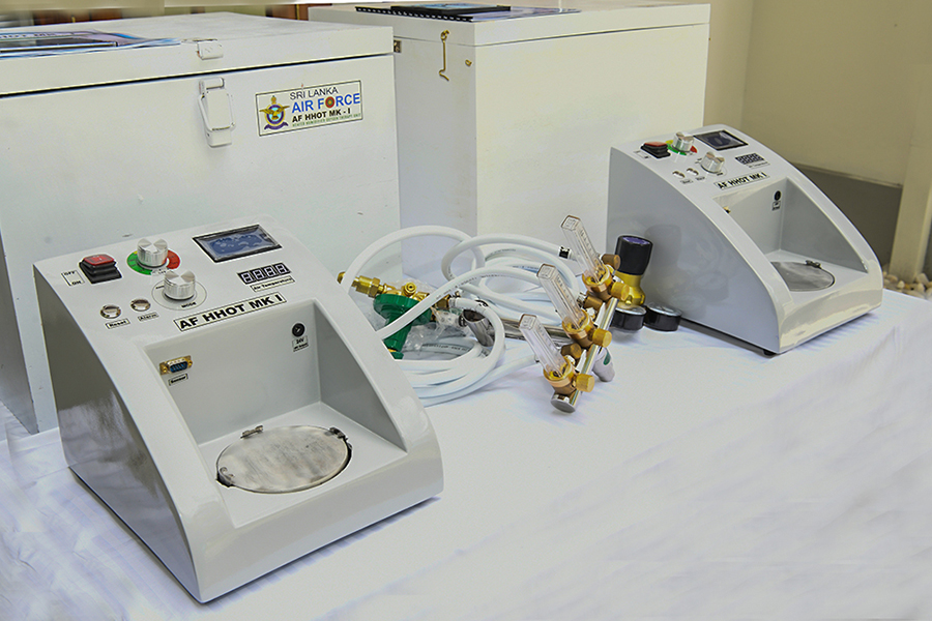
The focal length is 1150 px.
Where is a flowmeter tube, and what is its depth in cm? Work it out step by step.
Pixel: (583, 249)
Opposite edges: (566, 216), (600, 281)
Size in the image = √((600 − 566)² + (281 − 216)²) = 73 px
Real size ≈ 7.2 cm
Distance = focal length × real size ÷ size in the image = 1150 × 7.2 ÷ 73 = 113.4 cm
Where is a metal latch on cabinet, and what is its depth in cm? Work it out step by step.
Pixel: (216, 112)
Opposite edges: (211, 78), (222, 145)
Size in the image = √((222 − 211)² + (145 − 78)²) = 68 px
Real size ≈ 6.7 cm
Distance = focal length × real size ÷ size in the image = 1150 × 6.7 ÷ 68 = 113.3 cm
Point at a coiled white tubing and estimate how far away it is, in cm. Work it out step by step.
Pixel: (490, 308)
Opposite edges: (409, 379), (533, 238)
Size in the image = √((533 − 409)² + (379 − 238)²) = 188 px
Real size ≈ 19.3 cm
Distance = focal length × real size ÷ size in the image = 1150 × 19.3 ÷ 188 = 118.1 cm
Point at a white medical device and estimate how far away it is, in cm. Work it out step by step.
Pixel: (228, 400)
Opposite edges: (38, 263), (389, 514)
Size in the image = √((389 − 38)² + (514 − 263)²) = 432 px
Real size ≈ 35.8 cm
Distance = focal length × real size ÷ size in the image = 1150 × 35.8 ÷ 432 = 95.3 cm
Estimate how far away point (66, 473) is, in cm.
101.5
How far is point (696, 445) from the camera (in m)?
1.065
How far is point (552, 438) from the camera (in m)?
1.060
